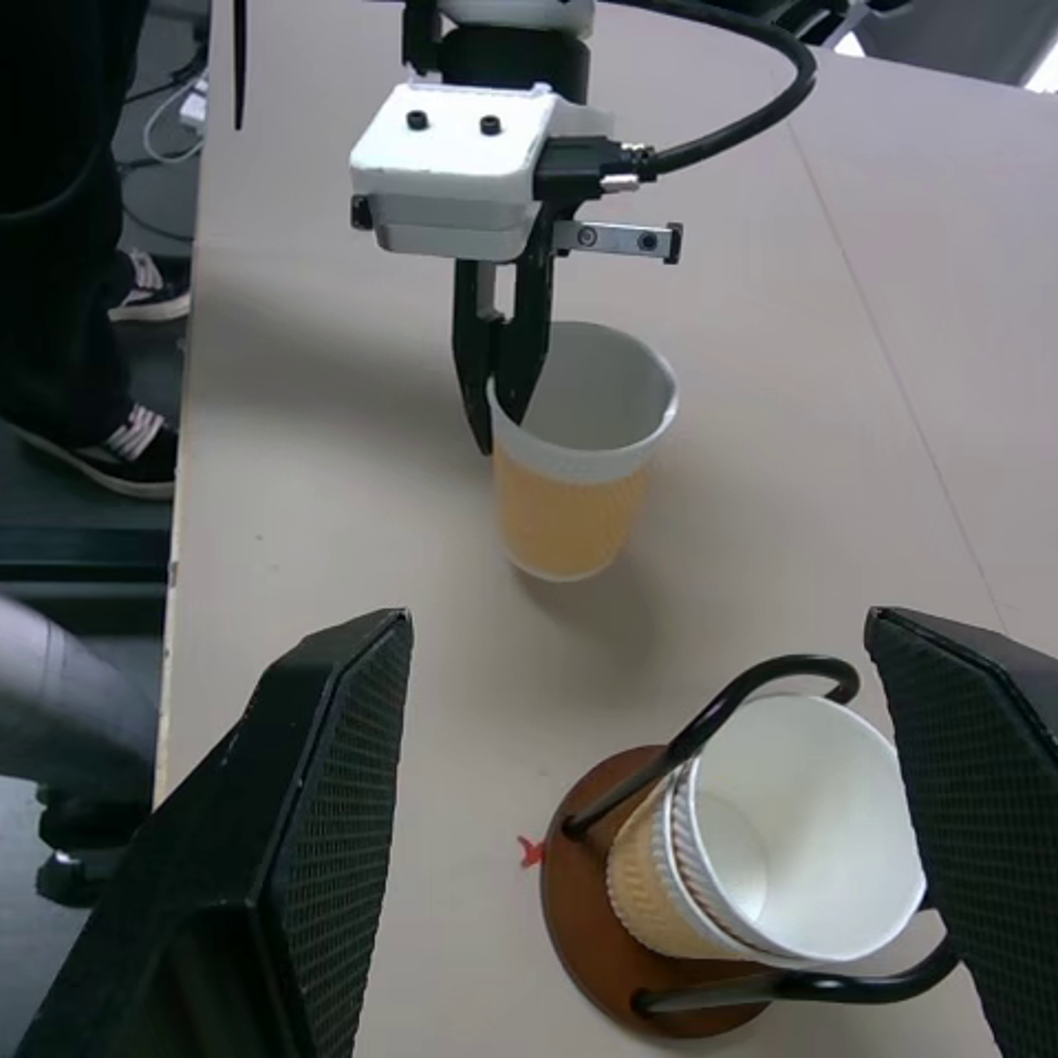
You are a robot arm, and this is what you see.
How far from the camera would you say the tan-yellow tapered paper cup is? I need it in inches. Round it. ~12 inches
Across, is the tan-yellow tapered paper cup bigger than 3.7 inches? no
